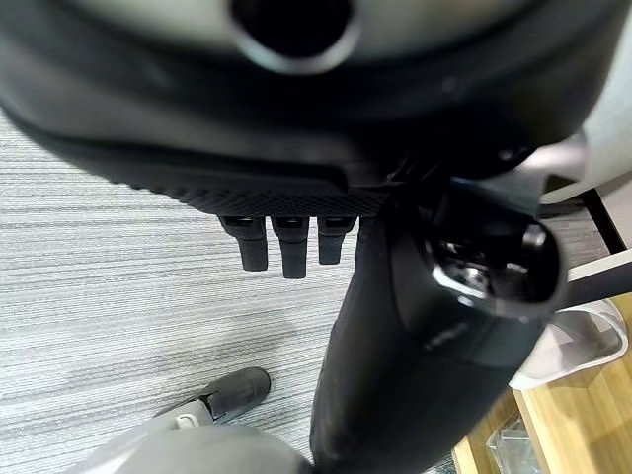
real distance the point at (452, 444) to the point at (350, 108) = 7.8 centimetres
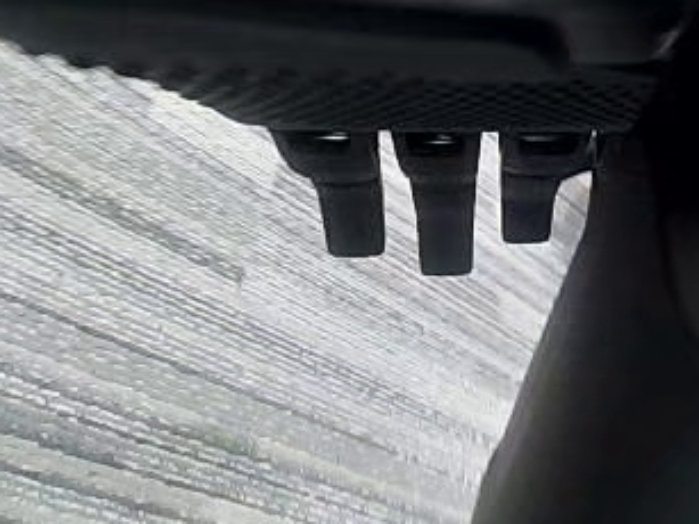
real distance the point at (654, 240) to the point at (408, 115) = 4.2 centimetres
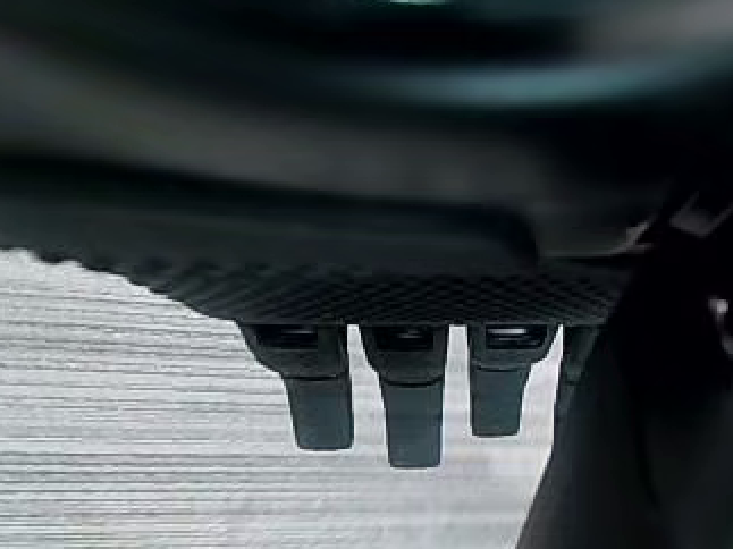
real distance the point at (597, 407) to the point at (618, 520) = 1.1 centimetres
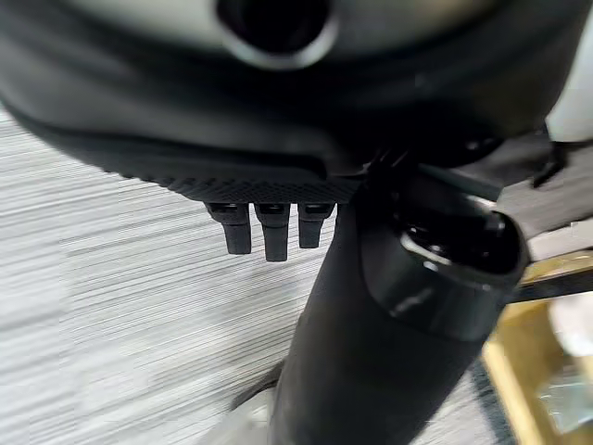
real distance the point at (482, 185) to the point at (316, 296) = 5.0 centimetres
